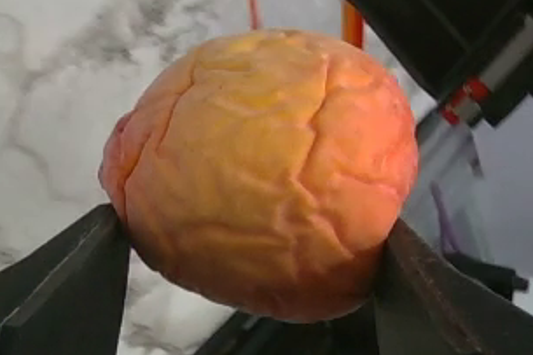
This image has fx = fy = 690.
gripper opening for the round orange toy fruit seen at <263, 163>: 0.056 metres
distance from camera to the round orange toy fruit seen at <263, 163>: 0.122 metres
